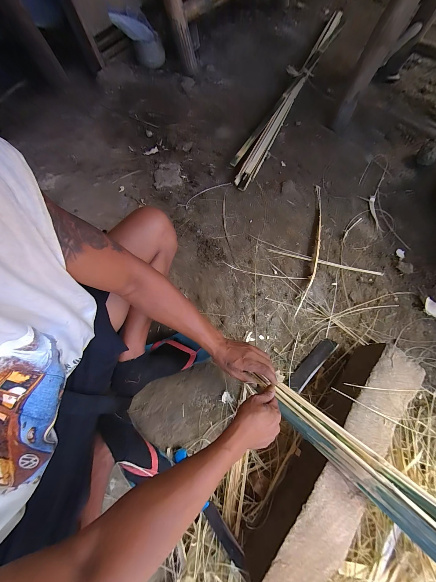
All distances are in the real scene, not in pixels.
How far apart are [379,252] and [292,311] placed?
0.41 m

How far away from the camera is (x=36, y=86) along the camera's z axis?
46.13 inches

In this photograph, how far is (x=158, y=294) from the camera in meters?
0.37

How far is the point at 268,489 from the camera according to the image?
48.7cm

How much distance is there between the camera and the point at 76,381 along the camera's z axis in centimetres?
35.4

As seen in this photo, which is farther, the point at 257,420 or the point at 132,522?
the point at 257,420

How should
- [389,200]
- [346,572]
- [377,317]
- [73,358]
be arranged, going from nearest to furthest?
[73,358], [346,572], [377,317], [389,200]

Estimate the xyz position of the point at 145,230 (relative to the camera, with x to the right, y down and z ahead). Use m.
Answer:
(-0.159, -0.135, 0.455)

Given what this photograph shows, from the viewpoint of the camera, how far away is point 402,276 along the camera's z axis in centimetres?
74.0

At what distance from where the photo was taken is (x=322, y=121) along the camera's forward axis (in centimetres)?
96.2

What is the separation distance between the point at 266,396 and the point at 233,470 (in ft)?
0.83

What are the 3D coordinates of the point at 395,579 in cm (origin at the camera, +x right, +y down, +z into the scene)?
(35.9, 58.1, 41.6)

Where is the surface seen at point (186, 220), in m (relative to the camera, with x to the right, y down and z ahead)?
(-0.120, -0.272, 0.792)

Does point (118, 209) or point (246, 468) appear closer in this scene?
point (246, 468)

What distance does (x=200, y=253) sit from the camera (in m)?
0.74

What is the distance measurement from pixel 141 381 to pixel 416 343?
2.734 ft

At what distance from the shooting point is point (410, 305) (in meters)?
0.71

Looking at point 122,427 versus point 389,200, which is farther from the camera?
point 389,200

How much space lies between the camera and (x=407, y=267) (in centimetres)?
72.9

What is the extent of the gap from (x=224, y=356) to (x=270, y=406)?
0.429 ft

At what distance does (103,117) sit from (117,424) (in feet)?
4.53

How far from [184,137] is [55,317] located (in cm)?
100.5

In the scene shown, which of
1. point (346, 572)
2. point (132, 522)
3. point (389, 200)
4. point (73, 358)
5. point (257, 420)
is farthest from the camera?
point (389, 200)
